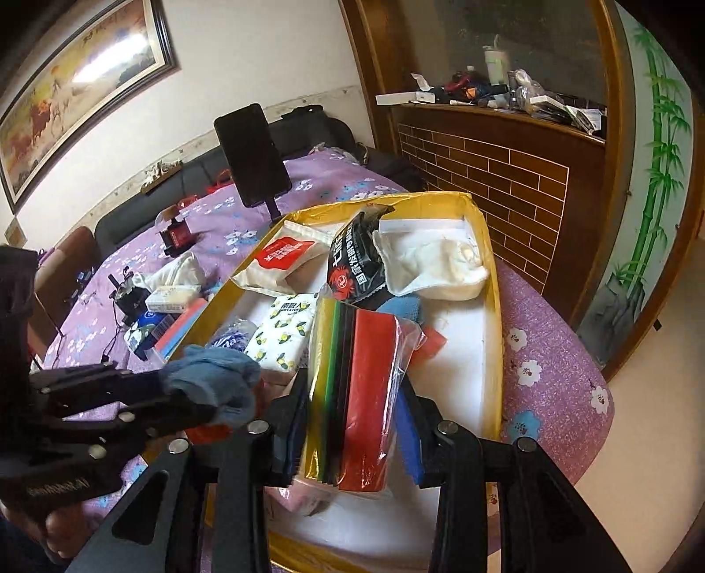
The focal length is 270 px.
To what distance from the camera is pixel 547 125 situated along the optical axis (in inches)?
17.68

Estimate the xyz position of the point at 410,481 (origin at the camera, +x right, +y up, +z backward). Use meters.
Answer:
(0.034, -0.095, -0.120)

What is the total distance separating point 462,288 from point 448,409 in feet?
0.26

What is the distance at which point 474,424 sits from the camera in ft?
0.43

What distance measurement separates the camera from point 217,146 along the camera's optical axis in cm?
139.0

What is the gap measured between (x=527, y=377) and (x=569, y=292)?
0.79 m

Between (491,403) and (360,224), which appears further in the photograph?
(360,224)

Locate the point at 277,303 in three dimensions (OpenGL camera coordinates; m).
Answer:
(-0.059, 0.000, -0.223)

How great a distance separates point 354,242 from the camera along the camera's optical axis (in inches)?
8.84

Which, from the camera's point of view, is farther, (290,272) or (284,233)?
(284,233)

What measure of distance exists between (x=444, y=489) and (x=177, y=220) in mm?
549

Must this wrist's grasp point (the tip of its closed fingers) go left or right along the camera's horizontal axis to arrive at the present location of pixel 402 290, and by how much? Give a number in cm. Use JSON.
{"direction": "right", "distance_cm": 3.7}

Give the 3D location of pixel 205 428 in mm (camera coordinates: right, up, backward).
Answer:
(-79, -69, -124)

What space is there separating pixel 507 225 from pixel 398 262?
0.83 metres

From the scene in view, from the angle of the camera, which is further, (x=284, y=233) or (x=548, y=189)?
(x=548, y=189)

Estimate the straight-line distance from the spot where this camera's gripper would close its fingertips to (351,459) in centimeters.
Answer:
4.2

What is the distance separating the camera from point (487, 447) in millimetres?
70

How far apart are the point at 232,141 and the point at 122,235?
5.333 feet

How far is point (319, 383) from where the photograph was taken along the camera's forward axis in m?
0.11

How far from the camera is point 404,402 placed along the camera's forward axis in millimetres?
95

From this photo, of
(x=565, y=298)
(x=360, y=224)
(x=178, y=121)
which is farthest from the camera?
(x=178, y=121)

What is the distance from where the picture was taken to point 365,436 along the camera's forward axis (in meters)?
0.10

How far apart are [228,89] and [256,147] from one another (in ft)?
5.20

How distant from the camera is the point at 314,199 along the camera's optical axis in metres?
0.44

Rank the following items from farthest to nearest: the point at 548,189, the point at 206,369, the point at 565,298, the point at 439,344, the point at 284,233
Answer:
the point at 565,298
the point at 548,189
the point at 284,233
the point at 439,344
the point at 206,369

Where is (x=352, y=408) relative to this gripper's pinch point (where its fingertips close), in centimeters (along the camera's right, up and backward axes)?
(0.1, -0.6, 2.6)

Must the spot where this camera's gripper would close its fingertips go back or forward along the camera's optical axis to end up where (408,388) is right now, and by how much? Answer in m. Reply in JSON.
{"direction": "back", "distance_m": 0.026}
